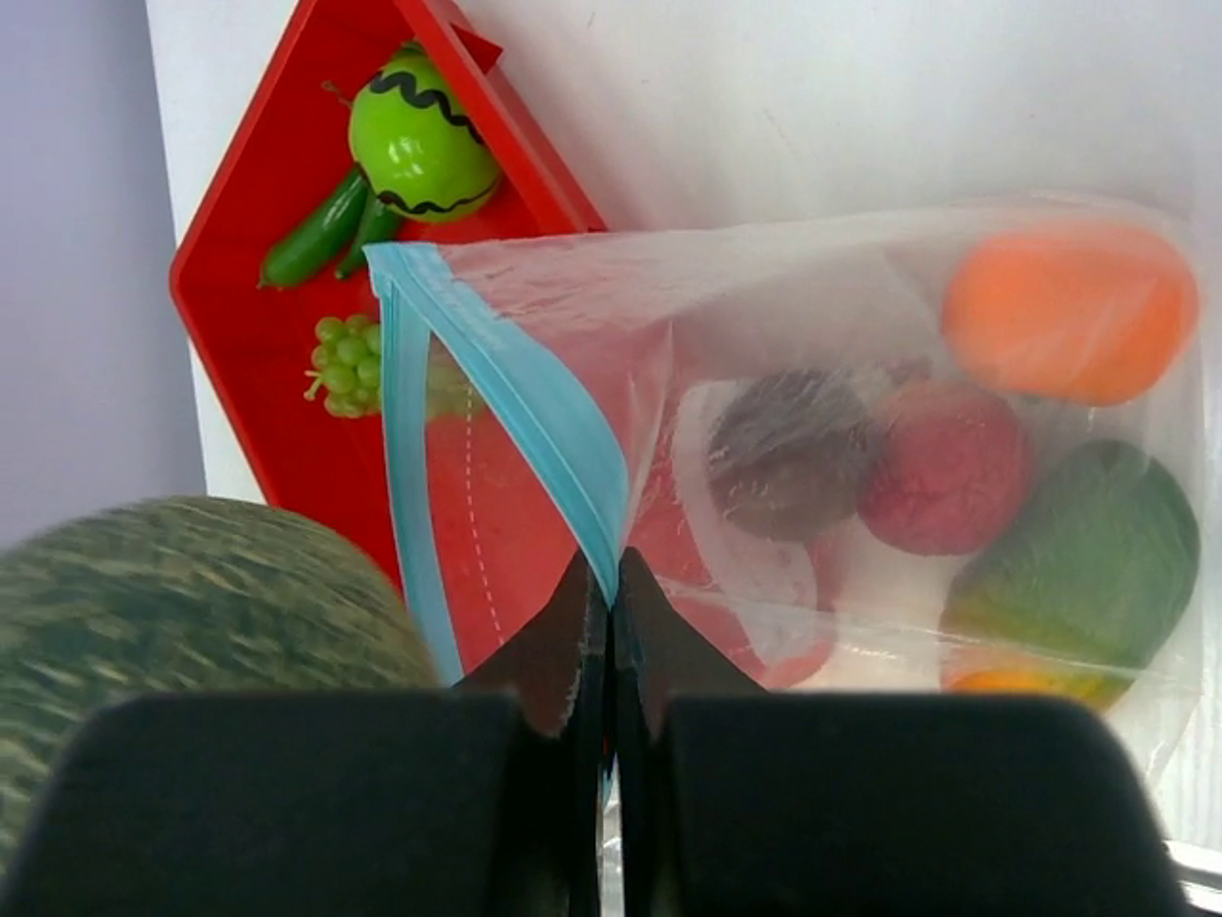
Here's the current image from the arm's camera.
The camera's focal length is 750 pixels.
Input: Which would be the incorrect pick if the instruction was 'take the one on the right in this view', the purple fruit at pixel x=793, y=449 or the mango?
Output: the purple fruit
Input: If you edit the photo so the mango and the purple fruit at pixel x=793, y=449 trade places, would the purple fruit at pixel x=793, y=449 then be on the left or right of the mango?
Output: right
